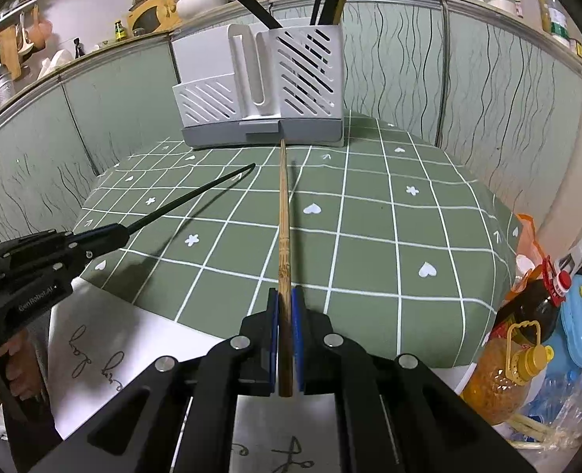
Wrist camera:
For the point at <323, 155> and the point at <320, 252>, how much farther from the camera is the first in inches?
roughly 4.1 in
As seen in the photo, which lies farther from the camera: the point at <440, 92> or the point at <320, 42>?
the point at <440, 92>
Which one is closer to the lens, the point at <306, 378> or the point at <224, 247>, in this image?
the point at <306, 378>
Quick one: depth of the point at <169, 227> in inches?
roughly 8.5 in
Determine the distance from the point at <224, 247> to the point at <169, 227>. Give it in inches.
roughly 2.8 in
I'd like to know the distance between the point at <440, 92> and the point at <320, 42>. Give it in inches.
roughly 15.9 in
